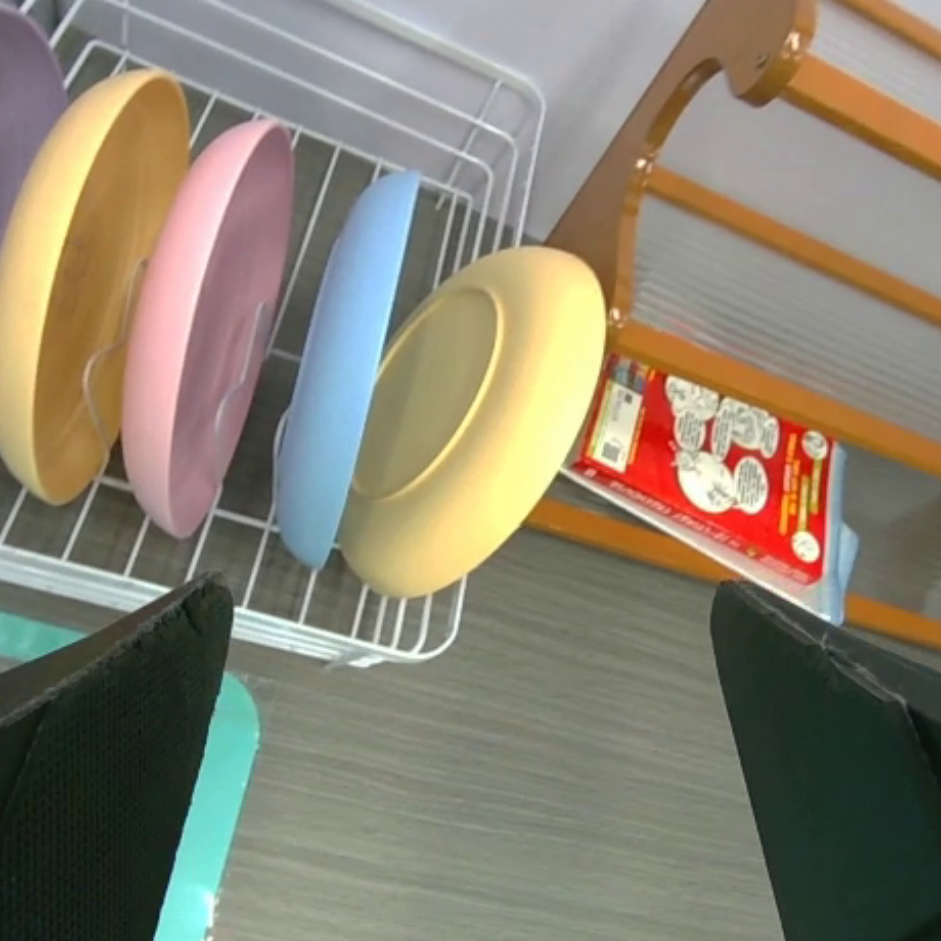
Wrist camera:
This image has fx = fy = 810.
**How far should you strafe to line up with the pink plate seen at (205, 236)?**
left 10.0 cm

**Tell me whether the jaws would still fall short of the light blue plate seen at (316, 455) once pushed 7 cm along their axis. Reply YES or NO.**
YES

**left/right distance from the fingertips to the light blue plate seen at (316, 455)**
left 6.7 cm

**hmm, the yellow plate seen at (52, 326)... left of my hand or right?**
left

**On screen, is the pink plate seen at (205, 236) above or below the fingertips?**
above

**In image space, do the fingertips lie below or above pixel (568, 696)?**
above

